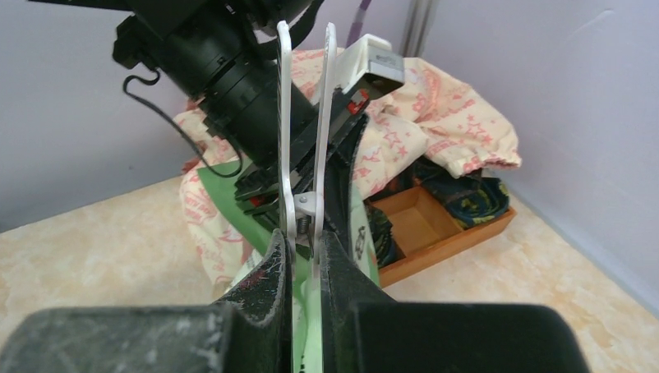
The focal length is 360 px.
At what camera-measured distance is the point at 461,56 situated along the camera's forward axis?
592 millimetres

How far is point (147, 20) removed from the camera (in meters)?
0.159

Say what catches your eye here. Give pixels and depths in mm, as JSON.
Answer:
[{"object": "brown wooden tray", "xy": [435, 228], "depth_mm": 485}, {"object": "white spring clip", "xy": [284, 113], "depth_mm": 128}]

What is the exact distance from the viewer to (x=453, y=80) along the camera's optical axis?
1.756 ft

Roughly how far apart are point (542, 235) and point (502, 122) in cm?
17.1

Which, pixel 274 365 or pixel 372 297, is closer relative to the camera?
pixel 274 365

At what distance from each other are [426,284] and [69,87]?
0.500 metres

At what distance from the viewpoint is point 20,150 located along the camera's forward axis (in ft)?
1.462

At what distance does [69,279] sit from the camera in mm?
409

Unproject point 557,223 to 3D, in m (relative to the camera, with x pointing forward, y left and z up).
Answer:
(0.533, -0.341, -0.056)

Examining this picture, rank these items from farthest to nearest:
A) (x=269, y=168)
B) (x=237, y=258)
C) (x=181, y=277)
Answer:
(x=181, y=277)
(x=237, y=258)
(x=269, y=168)

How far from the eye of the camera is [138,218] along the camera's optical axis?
1.559 feet

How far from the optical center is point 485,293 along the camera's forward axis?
436 mm

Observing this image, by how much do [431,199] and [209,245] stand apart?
28.5 cm

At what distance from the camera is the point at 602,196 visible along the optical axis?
0.470 metres

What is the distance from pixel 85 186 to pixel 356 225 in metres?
0.457

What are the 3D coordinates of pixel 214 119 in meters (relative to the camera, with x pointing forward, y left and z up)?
(0.214, 0.070, 0.041)

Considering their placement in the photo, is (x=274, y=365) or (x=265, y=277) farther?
(x=265, y=277)
